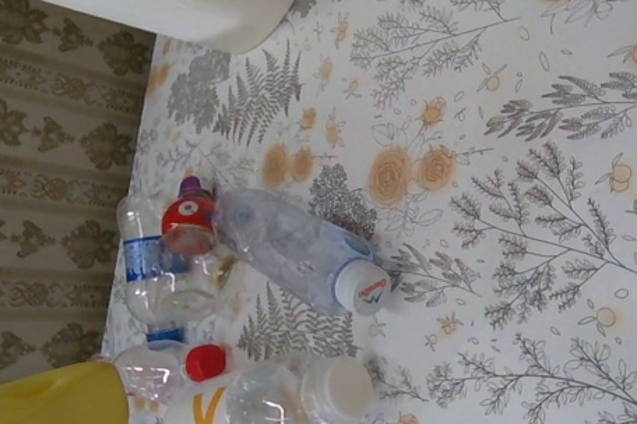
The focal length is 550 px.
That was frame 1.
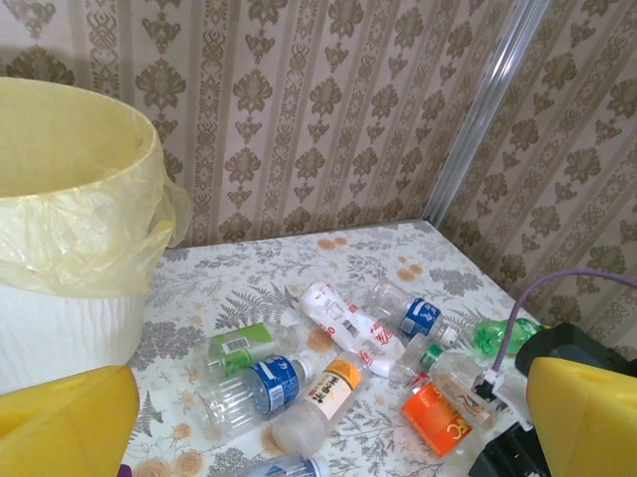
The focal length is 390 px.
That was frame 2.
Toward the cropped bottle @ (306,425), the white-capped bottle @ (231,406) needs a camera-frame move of 8.7 cm to the right, 2.1 cm down and 0.0 cm back.
